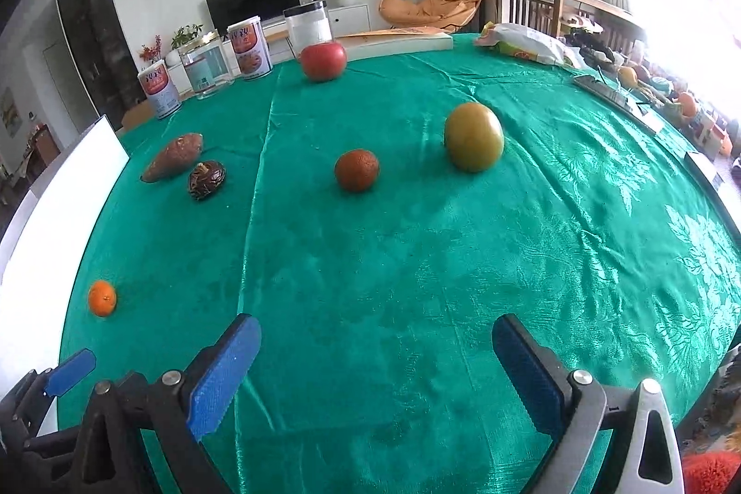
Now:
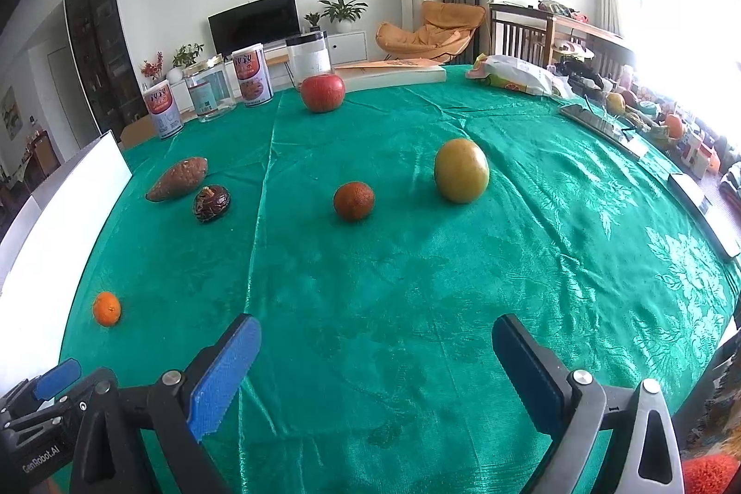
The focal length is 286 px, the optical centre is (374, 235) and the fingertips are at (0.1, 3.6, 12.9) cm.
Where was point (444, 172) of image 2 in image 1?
[455, 139]
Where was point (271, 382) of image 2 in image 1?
[268, 373]
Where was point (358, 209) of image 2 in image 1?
[362, 179]
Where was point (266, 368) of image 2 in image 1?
[263, 358]
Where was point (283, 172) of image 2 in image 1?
[282, 143]
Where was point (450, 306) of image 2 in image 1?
[465, 286]
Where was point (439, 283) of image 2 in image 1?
[453, 260]
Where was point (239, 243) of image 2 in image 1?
[235, 220]
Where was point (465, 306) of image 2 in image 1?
[482, 287]
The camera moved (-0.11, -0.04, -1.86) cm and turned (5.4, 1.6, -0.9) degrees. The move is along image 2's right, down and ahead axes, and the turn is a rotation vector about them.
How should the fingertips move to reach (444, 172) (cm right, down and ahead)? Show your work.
Same point in image 1: (455, 139)
Lens distortion: small
Corrected for the turn = (455, 139) rotated by (-5.4, -1.6, 0.9) degrees = (446, 170)
Parallax in x = 446 - 444 = 2 px, too small to triangulate
Depth by eye ~ 21.7 cm
Right of the camera ~ 5.5 cm
Down from the camera ~ -4.9 cm
From the fingertips = (right, down, depth) - fingertips = (5.5, -4.9, 21.7) - (0.1, 3.6, 12.9) = (5.4, -8.5, 8.8) cm
Is that point where the fingertips would close? no
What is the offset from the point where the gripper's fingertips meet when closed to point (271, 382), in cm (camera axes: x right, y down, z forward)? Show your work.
Same point in image 1: (268, 373)
Lens distortion: too large to triangulate
Depth by eye ~ 14.2 cm
Right of the camera ~ -6.0 cm
Down from the camera ~ 8.5 cm
From the fingertips = (right, down, depth) - fingertips = (-6.0, 8.5, 14.2) - (0.1, 3.6, 12.9) = (-6.1, 4.9, 1.3) cm
Is that point where the fingertips would close? no
